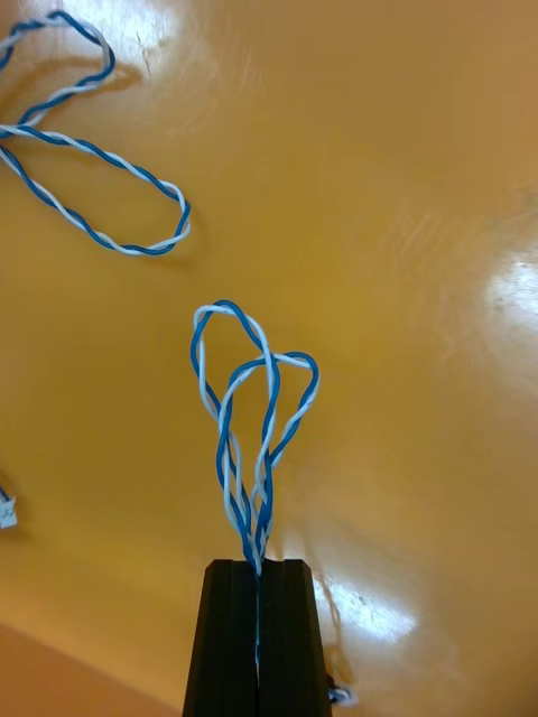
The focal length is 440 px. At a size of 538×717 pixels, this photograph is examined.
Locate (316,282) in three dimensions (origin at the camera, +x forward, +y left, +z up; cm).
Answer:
(10.9, -1.4, 1.8)

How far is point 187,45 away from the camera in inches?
3.72

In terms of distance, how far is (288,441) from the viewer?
0.123m

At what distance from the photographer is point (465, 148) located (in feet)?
0.318

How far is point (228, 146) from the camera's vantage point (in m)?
0.100

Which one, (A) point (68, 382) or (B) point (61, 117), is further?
(A) point (68, 382)

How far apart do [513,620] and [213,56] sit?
0.180 m

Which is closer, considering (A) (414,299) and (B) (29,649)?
(A) (414,299)

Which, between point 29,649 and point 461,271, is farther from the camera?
point 29,649

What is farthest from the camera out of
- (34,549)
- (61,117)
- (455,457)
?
(34,549)

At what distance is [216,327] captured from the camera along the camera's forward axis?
115mm

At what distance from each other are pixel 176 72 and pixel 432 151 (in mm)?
59

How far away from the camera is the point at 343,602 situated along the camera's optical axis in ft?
0.466

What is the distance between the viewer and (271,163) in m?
0.101

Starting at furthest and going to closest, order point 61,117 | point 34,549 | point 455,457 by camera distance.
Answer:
1. point 34,549
2. point 455,457
3. point 61,117

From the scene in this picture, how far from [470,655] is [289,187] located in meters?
0.159

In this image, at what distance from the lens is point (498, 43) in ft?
0.297

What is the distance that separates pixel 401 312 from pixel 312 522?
0.223 ft

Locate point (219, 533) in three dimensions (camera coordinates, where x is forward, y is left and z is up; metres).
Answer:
(0.137, 0.013, -0.055)

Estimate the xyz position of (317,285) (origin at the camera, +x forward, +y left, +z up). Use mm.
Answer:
(109, -14, 18)

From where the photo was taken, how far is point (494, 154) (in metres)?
0.097

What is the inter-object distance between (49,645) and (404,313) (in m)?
0.170

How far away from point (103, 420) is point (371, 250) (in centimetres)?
8.6
